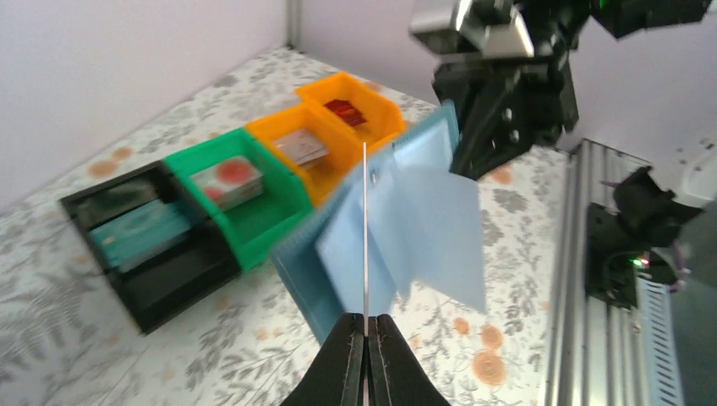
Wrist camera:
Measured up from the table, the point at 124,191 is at 6.0 centimeters.
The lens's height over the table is 42.9 centimeters.
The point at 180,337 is 0.0 centimeters above the table.
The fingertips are 33.6 centimeters off the table.
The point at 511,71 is 31.5 centimeters above the table.
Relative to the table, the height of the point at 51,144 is 5.1 centimeters.
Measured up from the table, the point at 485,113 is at 29.6 centimeters.
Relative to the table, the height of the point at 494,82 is 30.8 centimeters.
